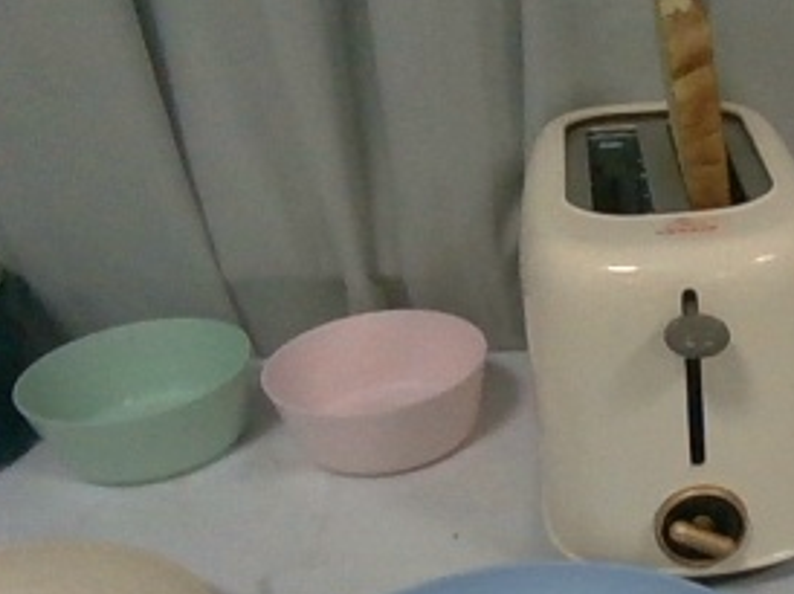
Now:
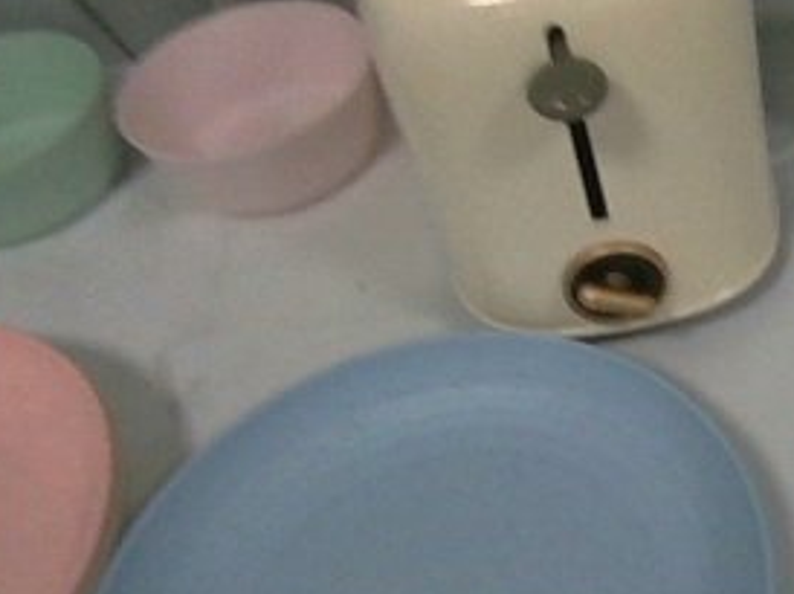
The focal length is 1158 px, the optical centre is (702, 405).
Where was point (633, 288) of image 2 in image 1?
[717, 530]
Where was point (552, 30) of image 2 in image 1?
[687, 292]
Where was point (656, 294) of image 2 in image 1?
[736, 538]
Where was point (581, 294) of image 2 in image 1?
[671, 529]
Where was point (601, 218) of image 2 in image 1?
[698, 463]
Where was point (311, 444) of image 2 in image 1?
out of view
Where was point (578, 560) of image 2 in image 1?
out of view
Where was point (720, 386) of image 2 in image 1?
out of view
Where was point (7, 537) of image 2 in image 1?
out of view
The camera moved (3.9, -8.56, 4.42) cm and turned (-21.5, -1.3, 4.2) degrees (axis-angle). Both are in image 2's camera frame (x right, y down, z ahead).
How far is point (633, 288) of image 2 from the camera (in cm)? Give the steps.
Match in image 1: (717, 530)
Lens distortion: small
With the camera's turn undone = (717, 530) rotated by (21.5, 1.3, -4.2) degrees = (737, 85)
Shift in y = 85 − 288 = -203 px
Pixels from centre = 85 − 405 = -320 px
Depth = (focal length × move down − pixels from centre × move ahead) / shift = (1158 × (-8.56) − (-320) × 4.42) / (-203) = (-9912.48 − (-1414.4)) / (-203) = -8498.08 / (-203) = 41.9 cm
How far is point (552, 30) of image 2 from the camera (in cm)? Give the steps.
Match in image 1: (687, 292)
Lens distortion: small
With the camera's turn undone = (687, 292) rotated by (21.5, 1.3, -4.2) degrees = (687, -186)
Shift in y = -186 − 30 = -216 px
Pixels from centre = -186 − 405 = -591 px
Depth = (focal length × move down − pixels from centre × move ahead) / shift = (1158 × (-8.56) − (-591) × 4.42) / (-216) = (-9912.48 − (-2612.22)) / (-216) = -7300.26 / (-216) = 33.8 cm
